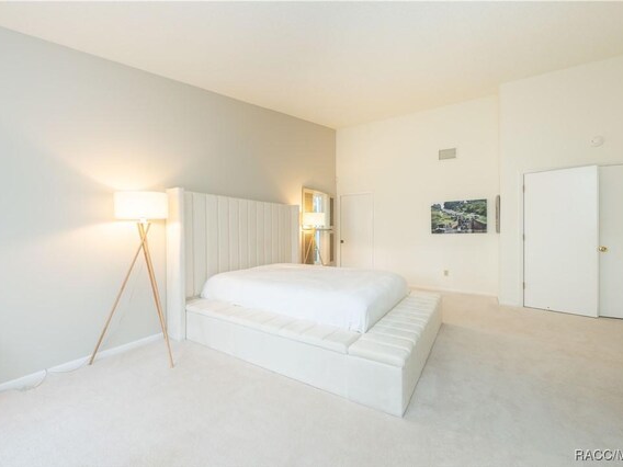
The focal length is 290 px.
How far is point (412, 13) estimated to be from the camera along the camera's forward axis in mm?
2557

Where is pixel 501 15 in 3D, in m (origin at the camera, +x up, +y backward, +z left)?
(1.93, -2.66, -1.68)

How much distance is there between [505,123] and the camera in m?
4.25

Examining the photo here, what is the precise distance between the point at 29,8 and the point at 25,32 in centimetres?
31

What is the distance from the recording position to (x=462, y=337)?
310 cm

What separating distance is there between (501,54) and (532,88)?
42.4 inches

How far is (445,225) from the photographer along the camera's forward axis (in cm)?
514

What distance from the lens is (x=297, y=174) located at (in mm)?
5162

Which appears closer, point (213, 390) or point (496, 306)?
point (213, 390)

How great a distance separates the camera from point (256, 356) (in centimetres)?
250

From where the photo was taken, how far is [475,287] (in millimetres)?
4964

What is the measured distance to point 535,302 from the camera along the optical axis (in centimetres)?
410

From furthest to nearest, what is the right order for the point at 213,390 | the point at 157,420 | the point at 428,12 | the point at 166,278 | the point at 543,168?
the point at 543,168, the point at 166,278, the point at 428,12, the point at 213,390, the point at 157,420

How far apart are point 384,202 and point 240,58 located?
3.65 metres

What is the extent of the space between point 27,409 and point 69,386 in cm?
29

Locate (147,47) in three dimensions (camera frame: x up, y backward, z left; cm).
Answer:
(176, -275, 155)

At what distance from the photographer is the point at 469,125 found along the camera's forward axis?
4899 millimetres

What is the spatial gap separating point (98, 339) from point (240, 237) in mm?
1830

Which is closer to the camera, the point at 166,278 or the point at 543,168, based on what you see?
the point at 166,278

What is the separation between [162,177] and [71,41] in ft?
4.39

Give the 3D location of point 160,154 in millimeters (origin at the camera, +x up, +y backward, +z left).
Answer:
(873, -3197, 1661)

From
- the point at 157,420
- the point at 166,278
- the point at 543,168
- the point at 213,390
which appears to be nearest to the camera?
the point at 157,420

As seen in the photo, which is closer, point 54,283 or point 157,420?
point 157,420
